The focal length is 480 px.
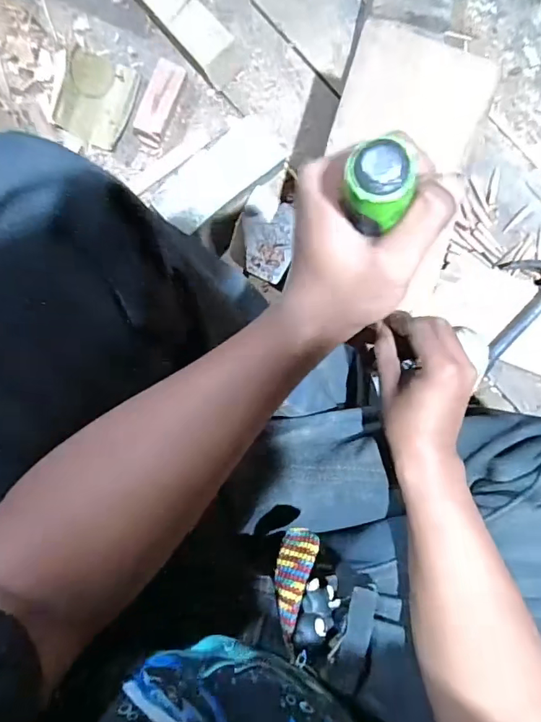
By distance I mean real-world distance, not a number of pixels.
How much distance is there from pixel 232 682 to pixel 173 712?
0.203 feet

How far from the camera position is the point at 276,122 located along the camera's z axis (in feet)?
2.002

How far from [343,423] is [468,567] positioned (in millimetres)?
153

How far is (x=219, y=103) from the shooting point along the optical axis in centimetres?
61.0

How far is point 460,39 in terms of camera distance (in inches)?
24.19

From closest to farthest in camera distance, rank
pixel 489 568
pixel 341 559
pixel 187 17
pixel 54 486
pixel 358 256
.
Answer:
pixel 358 256 < pixel 54 486 < pixel 489 568 < pixel 341 559 < pixel 187 17

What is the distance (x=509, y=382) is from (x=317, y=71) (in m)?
0.484

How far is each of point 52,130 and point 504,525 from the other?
2.153 feet

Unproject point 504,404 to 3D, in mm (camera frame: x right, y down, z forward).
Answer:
(322, 59, 654)

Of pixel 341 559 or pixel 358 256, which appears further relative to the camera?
pixel 341 559

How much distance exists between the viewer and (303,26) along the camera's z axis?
61.2 centimetres

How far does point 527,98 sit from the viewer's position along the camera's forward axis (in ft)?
2.097

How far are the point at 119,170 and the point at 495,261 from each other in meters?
0.506

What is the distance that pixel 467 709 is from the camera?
319 mm

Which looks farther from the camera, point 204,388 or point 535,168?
point 535,168

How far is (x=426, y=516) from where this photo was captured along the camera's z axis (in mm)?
367

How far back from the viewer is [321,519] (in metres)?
0.426

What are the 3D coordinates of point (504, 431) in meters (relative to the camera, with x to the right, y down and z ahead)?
(0.211, 0.063, 0.430)

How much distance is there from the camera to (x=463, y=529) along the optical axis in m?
0.360

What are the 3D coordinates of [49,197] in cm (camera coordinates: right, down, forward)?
(-10.1, -7.5, 21.8)

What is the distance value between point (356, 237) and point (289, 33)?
0.529 m

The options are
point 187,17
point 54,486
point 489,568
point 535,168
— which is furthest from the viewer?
point 535,168
